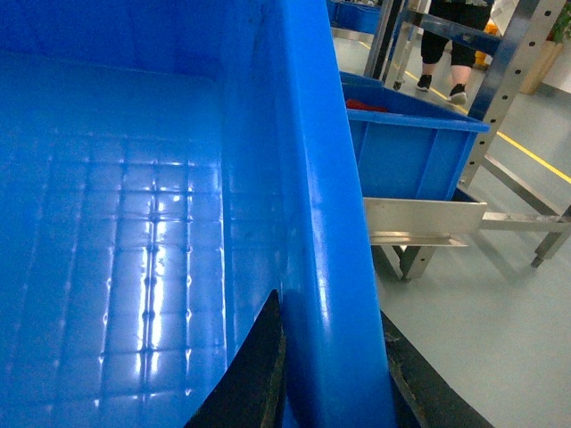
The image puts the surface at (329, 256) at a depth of 79 millimetres.
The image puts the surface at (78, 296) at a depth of 208 millimetres.
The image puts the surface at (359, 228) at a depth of 83 millimetres.
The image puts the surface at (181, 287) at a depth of 222 millimetres.
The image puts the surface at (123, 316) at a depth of 209 millimetres.
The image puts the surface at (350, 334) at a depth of 72 millimetres.
